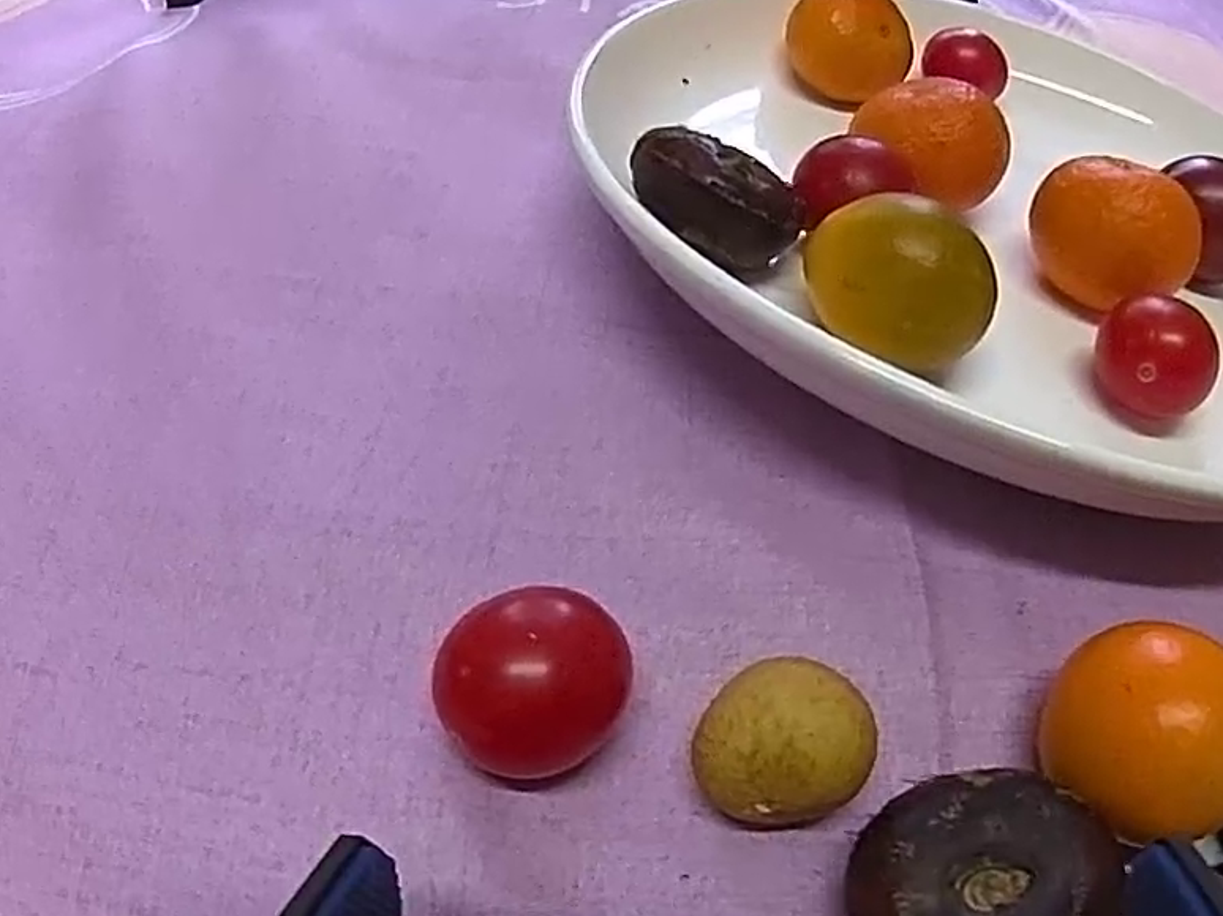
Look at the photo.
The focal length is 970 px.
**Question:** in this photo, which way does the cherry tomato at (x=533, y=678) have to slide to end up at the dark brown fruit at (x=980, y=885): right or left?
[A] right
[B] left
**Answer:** A

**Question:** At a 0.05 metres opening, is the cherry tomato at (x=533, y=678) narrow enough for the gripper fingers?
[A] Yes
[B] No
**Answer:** A

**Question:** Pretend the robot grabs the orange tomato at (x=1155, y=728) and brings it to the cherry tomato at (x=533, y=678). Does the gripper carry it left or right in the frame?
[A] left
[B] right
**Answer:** A

